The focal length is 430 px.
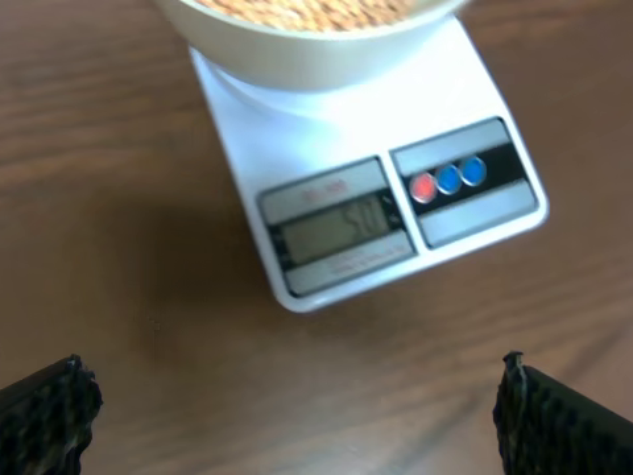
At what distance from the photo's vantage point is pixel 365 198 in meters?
0.22

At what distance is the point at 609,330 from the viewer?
231 millimetres

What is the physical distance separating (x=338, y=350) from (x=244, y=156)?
0.11 metres

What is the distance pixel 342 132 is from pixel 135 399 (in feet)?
0.55

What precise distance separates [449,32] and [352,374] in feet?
0.64

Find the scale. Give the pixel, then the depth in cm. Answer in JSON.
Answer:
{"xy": [369, 198], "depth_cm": 22.0}

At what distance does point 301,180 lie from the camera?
0.22m

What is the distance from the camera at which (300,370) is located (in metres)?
0.21

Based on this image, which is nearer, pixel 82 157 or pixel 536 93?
pixel 82 157

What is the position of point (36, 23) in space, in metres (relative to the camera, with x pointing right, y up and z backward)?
(-0.171, 0.131, -0.253)

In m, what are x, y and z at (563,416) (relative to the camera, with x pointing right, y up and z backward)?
(0.044, -0.032, -0.077)

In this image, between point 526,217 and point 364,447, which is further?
point 526,217

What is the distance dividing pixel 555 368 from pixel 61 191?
10.91 inches

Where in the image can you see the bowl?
(310, 27)

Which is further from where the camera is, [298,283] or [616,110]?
[616,110]

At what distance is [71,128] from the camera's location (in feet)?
0.78

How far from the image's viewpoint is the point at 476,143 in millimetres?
231

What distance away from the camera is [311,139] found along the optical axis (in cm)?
22.1

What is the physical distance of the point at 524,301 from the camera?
231mm
